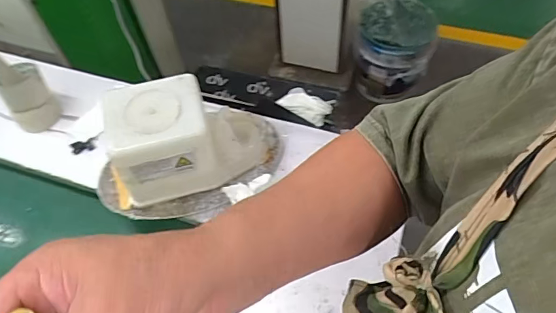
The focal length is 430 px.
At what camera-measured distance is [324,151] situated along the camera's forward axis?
1.212 ft

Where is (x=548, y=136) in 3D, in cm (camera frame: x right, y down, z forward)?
(13.6, -1.0, 21.8)

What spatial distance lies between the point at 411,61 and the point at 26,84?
4.092 ft

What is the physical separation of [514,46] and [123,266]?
2.182 meters

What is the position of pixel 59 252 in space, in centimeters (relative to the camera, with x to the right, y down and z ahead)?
(-10.9, 4.8, 21.8)

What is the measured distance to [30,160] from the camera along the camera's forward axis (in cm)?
84.8

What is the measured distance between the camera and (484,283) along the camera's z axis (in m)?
0.222

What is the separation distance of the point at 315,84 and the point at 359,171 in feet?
4.834

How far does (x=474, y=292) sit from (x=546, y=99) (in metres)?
0.110

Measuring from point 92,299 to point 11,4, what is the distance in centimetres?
110.2

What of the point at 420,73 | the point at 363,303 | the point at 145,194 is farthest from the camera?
the point at 420,73

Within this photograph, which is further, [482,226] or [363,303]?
[363,303]

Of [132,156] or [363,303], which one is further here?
[132,156]

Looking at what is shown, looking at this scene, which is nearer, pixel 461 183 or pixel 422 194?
pixel 461 183

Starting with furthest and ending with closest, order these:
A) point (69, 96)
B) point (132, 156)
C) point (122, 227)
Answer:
point (69, 96) → point (122, 227) → point (132, 156)

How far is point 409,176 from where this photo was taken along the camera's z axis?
34.7 cm

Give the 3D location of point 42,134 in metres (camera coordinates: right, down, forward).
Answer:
(-0.483, -0.046, 0.886)

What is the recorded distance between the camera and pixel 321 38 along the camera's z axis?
5.748 feet

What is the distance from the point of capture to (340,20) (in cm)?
169.8

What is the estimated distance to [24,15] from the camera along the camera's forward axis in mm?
1068

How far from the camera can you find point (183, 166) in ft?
2.238

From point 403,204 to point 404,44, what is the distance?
131.3 centimetres

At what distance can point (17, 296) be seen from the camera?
8.24 inches
